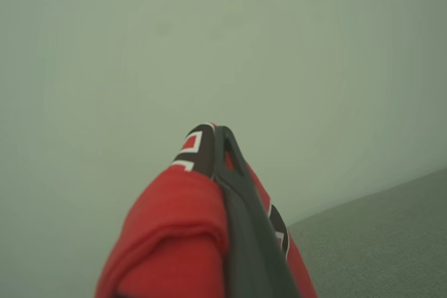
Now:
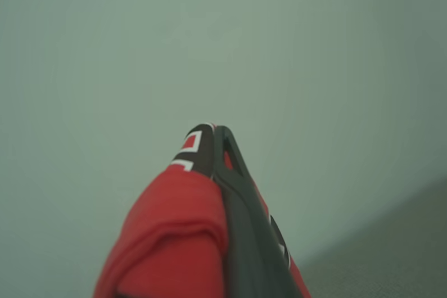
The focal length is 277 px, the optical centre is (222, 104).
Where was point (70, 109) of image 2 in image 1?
[267, 30]
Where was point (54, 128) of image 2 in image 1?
[259, 44]
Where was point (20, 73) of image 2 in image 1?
[238, 7]
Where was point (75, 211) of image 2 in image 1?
[272, 103]
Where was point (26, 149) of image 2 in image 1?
[242, 59]
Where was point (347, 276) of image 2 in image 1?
out of view
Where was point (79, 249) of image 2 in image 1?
[275, 131]
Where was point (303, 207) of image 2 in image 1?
out of view
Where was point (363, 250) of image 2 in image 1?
out of view
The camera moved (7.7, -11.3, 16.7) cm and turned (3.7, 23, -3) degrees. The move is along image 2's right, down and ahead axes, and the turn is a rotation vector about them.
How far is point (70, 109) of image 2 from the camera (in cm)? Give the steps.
Match in image 1: (267, 30)
Lens distortion: small
Corrected for the turn = (267, 30) rotated by (-3.7, -23, 3) degrees = (158, 48)
Disparity in x = 158 - 70 = 88 px
Pixels from centre = 158 - 222 = -64 px
Depth = (focal length * move right - pixels from centre * move ahead) / disparity = (277 * 7.7 - (-64) * 16.7) / 88 = (2132.9 - (-1068.8)) / 88 = 3201.7 / 88 = 36.4 cm
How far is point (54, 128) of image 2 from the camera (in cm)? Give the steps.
Match in image 1: (259, 44)
Lens distortion: small
Corrected for the turn = (259, 44) rotated by (-3.7, -23, 3) degrees = (149, 60)
Disparity in x = 149 - 54 = 95 px
Pixels from centre = 149 - 222 = -73 px
Depth = (focal length * move right - pixels from centre * move ahead) / disparity = (277 * 7.7 - (-73) * 16.7) / 95 = (2132.9 - (-1219.1)) / 95 = 3352 / 95 = 35.3 cm
